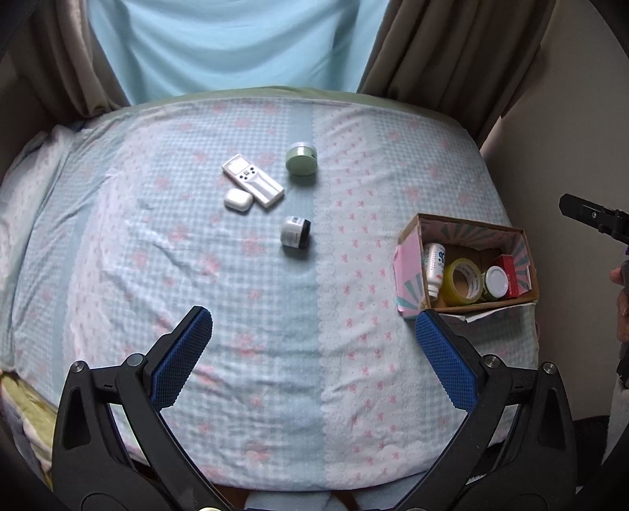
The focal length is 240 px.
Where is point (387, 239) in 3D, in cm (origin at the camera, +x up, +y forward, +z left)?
(0.3, 48.3, -15.0)

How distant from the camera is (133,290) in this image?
1.231 ft

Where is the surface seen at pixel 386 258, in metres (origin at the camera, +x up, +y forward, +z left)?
(-0.035, 0.466, -0.142)

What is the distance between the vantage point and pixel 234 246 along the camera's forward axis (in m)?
0.446

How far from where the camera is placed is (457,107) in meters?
0.759

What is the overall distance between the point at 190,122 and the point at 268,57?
461 mm

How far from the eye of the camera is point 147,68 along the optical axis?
2.195ft

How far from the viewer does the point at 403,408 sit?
0.334 m

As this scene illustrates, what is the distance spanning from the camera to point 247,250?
0.446m

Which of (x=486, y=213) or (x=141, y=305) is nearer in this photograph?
(x=141, y=305)

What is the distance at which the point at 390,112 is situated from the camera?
2.176ft

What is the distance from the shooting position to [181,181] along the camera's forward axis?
0.496 meters

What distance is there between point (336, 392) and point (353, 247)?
0.274 meters

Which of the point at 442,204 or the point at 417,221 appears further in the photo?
the point at 442,204

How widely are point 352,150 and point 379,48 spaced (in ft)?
1.388

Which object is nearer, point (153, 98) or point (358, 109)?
point (358, 109)

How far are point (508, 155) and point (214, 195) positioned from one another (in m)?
1.019

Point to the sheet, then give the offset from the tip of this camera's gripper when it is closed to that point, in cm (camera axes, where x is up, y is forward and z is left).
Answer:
[256, 314], offset (-9.3, 26.6, 10.0)
